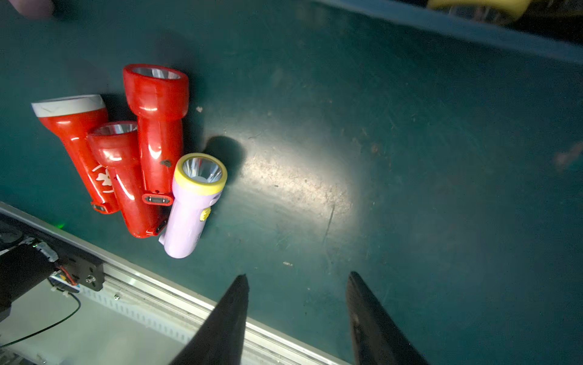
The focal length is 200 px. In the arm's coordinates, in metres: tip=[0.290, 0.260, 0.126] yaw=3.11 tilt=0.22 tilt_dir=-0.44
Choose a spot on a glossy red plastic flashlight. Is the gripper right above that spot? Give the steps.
Glossy red plastic flashlight: at (156, 85)
Spot straight below the gripper: (320, 184)
Error right in the picture ≈ -0.126 m
Error up in the picture ≈ 0.083 m
Picture right, in the arm's axes = (cos(yaw), sin(yaw)) = (cos(3.11), sin(3.11)) = (-1.000, 0.032)
Picture up, in the arm's axes = (-sin(yaw), cos(yaw)) = (-0.032, -1.000)
Move = error right * picture right + error up * picture up = -0.126 * (-1.000, 0.032) + 0.083 * (-0.032, -1.000) = (0.123, -0.087) m
Target = tip + move = (0.290, 0.260) + (0.123, -0.087) = (0.413, 0.173) m
Distance to move = sqrt(0.123^2 + (-0.087)^2) = 0.151 m
Lined up (within 0.02 m)? 0.151 >= 0.02, so no
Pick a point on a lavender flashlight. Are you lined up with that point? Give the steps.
Lavender flashlight: at (199, 180)
Spot straight below the gripper: (320, 184)
Error right in the picture ≈ -0.107 m
Error up in the picture ≈ 0.010 m
Picture right, in the arm's axes = (cos(yaw), sin(yaw)) = (cos(3.11), sin(3.11)) = (-1.000, 0.032)
Picture up, in the arm's axes = (-sin(yaw), cos(yaw)) = (-0.032, -1.000)
Move = error right * picture right + error up * picture up = -0.107 * (-1.000, 0.032) + 0.010 * (-0.032, -1.000) = (0.107, -0.013) m
Target = tip + move = (0.290, 0.260) + (0.107, -0.013) = (0.397, 0.247) m
Distance to move = sqrt(0.107^2 + (-0.013)^2) = 0.108 m
Lined up (within 0.02 m)? 0.108 >= 0.02, so no
